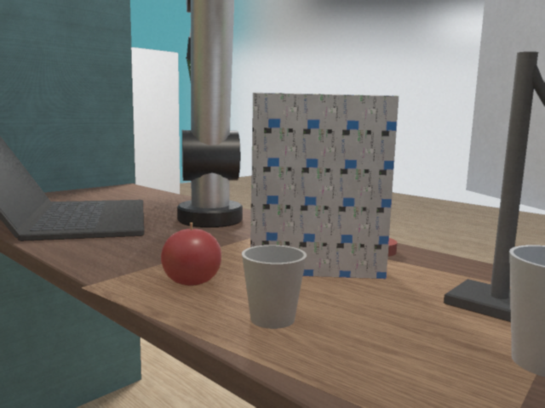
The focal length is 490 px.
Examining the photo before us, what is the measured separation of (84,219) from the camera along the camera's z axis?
3.177 feet

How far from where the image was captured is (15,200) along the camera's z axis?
0.934 meters

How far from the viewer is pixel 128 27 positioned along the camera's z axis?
1.431m

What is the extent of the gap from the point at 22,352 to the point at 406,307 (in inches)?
45.84

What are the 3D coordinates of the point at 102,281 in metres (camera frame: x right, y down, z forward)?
(-0.230, 0.105, 0.665)

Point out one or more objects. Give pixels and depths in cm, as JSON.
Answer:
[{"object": "laptop", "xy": [60, 217], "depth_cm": 98.5}, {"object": "cup", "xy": [273, 284], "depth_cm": 51.7}, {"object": "box", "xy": [324, 178], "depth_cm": 67.7}]

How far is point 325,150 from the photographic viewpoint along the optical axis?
2.197 ft

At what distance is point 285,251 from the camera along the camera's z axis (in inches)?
22.58

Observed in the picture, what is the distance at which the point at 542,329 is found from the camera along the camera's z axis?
17.28 inches

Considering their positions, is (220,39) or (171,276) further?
(220,39)

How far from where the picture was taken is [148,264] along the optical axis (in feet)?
2.433

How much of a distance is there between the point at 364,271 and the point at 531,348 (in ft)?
0.899

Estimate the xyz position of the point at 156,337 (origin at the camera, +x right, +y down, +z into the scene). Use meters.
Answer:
(-0.129, 0.148, 0.543)

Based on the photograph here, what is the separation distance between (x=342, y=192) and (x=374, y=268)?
0.119 metres

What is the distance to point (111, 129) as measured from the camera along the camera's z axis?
56.65 inches

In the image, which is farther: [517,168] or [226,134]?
[226,134]

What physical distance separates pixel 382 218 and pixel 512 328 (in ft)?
0.805
